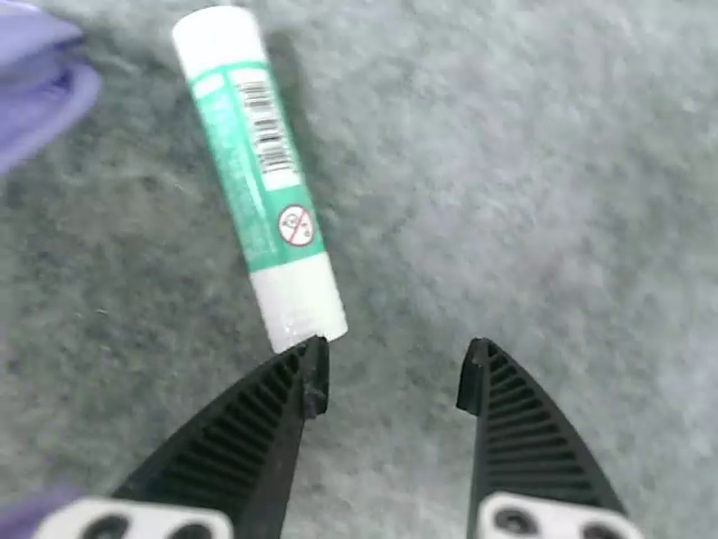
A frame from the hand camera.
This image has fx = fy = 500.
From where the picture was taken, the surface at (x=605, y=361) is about 144 mm away.
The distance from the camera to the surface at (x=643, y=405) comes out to 145 mm.
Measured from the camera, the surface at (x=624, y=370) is 145 mm away.
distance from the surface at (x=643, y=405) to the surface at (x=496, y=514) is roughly 93 mm
